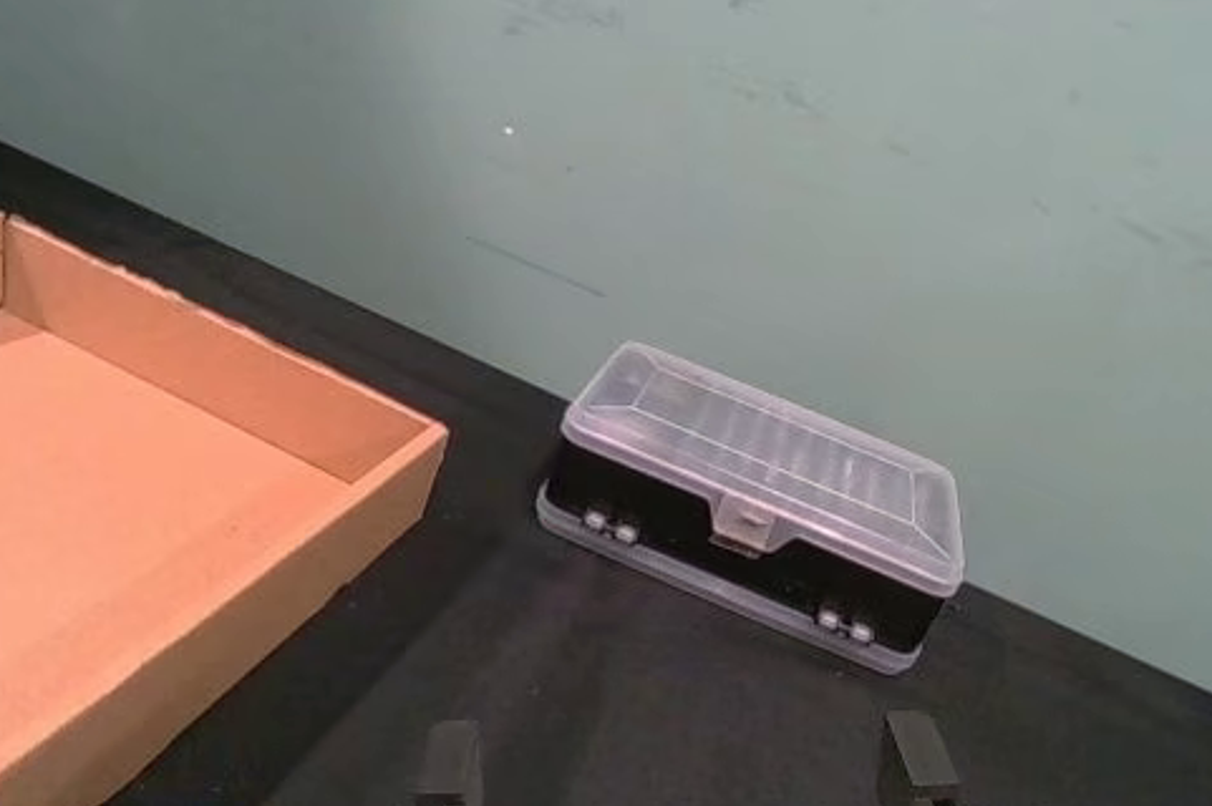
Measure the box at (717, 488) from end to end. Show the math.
True span ≈ 15.2 cm
Edges: (563, 426), (955, 586)
Span in pixels = sqrt((955 - 563)^2 + (586 - 426)^2) = 423 px
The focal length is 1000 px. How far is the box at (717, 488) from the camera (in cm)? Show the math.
Distance from the camera = focal length * true span / span in pixels = 1000 * 15.2 / 423 = 35.9 cm
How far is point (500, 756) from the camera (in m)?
0.279
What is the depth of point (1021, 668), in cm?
39.8
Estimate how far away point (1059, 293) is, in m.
0.634
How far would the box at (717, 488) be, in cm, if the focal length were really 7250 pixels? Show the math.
Distance from the camera = focal length * true span / span in pixels = 7250 * 15.2 / 423 = 260.5 cm
